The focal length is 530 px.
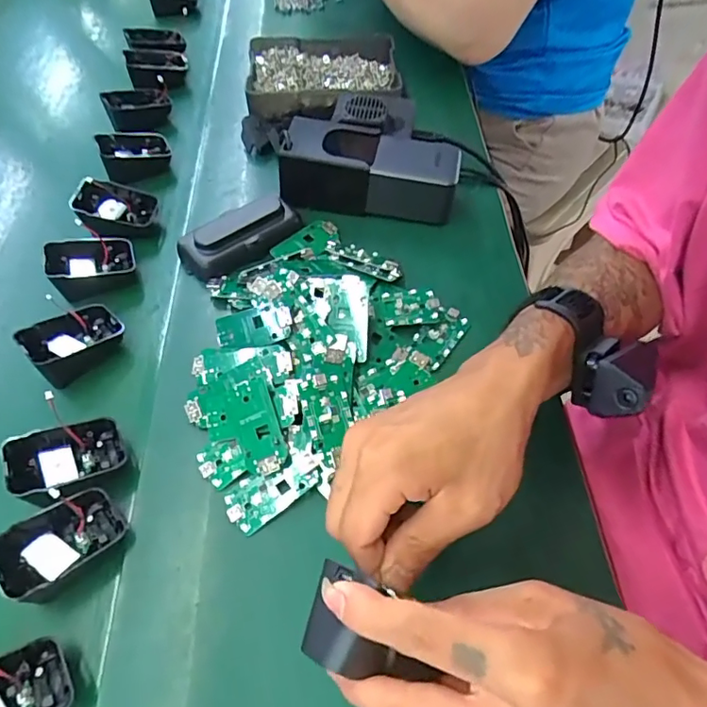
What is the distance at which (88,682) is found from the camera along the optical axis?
302mm

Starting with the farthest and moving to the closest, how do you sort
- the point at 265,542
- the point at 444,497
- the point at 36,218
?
1. the point at 36,218
2. the point at 265,542
3. the point at 444,497

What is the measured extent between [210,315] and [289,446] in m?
0.144

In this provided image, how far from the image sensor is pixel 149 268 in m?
0.476

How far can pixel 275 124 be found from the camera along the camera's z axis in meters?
0.537

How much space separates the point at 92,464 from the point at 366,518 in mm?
213

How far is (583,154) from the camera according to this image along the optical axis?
30.88 inches

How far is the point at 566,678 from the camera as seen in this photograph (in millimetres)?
185

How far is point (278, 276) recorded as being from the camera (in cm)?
39.5

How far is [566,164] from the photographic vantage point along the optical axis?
779 millimetres

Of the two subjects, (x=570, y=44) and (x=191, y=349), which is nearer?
(x=191, y=349)

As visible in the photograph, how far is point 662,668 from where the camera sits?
209 millimetres

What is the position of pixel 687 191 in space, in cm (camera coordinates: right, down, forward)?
(19.3, -9.4, 31.3)

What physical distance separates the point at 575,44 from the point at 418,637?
0.730 meters

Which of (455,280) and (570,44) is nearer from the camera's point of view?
(455,280)

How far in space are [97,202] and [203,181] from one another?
0.101 metres

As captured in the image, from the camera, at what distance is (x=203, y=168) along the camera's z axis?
0.527m

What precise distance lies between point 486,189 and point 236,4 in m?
0.546

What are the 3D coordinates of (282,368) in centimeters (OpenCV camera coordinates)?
(-5.1, 1.1, 37.6)

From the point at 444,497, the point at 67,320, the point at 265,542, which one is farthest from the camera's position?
the point at 67,320

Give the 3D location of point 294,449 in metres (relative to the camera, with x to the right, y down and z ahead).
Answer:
(-0.040, 0.064, 0.349)

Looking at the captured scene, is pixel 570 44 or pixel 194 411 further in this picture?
pixel 570 44

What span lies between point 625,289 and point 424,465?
212mm
